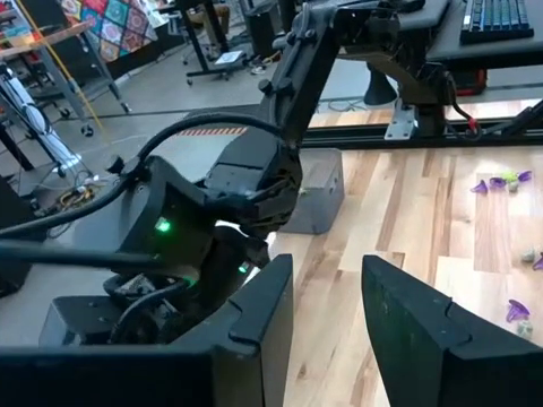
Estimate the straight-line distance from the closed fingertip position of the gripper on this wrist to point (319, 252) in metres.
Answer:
0.450

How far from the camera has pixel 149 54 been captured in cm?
581.4

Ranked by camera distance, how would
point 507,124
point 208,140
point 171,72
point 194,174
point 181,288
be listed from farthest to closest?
point 171,72, point 208,140, point 194,174, point 507,124, point 181,288

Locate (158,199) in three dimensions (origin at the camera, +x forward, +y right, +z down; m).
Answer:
(0.231, -0.069, -0.002)

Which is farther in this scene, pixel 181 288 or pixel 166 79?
pixel 166 79

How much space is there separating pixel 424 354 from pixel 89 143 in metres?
4.305

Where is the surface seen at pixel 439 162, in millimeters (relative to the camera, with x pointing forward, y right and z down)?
(641, 303, -74)

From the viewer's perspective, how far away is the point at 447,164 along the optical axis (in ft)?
2.058

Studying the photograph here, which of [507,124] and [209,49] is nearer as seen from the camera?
[507,124]

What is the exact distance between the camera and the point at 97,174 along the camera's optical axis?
3191mm

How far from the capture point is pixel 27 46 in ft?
11.553

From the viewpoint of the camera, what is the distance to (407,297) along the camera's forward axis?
75 mm

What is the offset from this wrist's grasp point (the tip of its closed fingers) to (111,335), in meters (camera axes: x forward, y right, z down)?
(0.120, -0.114, 0.060)

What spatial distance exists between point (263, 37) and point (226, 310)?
4.713m

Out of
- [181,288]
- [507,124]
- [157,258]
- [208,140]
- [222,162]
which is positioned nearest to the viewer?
[157,258]

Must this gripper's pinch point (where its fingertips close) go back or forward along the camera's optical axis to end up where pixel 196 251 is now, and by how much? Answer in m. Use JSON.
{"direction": "forward", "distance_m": 0.146}

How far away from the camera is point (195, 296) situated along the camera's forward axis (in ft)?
0.888

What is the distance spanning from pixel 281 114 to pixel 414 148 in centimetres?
45.0

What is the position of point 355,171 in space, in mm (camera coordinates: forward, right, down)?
(695, 162, -62)

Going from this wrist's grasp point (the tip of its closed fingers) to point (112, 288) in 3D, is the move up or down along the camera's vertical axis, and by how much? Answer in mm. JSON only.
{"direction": "down", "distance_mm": 40}

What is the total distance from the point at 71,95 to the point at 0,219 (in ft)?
7.155

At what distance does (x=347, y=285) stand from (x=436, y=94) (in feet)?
1.205

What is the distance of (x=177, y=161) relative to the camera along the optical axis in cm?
302.7

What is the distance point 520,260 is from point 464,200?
0.135 metres

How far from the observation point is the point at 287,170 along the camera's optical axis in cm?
31.5

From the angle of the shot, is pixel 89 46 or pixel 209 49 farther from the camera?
pixel 209 49

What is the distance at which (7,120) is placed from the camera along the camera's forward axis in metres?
3.715
